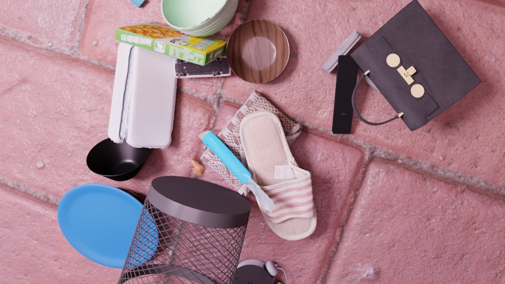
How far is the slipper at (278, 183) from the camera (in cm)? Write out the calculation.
Edges: (262, 110), (298, 240)
Real size parallel to the image plane ≈ 25.1 cm
Apparent size = √((298 − 262)² + (240 − 110)²) = 135 px
Focal length ≈ 360 px
Depth = focal length × real size ÷ apparent size = 360 × 25.1 ÷ 135 = 66.9 cm
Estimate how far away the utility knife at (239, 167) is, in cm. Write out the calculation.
Edges: (203, 132), (273, 206)
Real size parallel to the image plane ≈ 19.1 cm
Apparent size = √((273 − 203)² + (206 − 132)²) = 102 px
Depth = focal length × real size ÷ apparent size = 360 × 19.1 ÷ 102 = 67.4 cm
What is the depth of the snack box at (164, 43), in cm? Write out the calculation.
Edges: (116, 28), (220, 56)
Real size parallel to the image plane ≈ 19.9 cm
Apparent size = √((220 − 116)² + (56 − 28)²) = 108 px
Depth = focal length × real size ÷ apparent size = 360 × 19.9 ÷ 108 = 66.3 cm
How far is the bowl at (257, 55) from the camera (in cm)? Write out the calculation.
Edges: (257, 19), (257, 83)
Real size parallel to the image plane ≈ 12.4 cm
Apparent size = 83 − 19 = 64 px
Depth = focal length × real size ÷ apparent size = 360 × 12.4 ÷ 64 = 69.8 cm
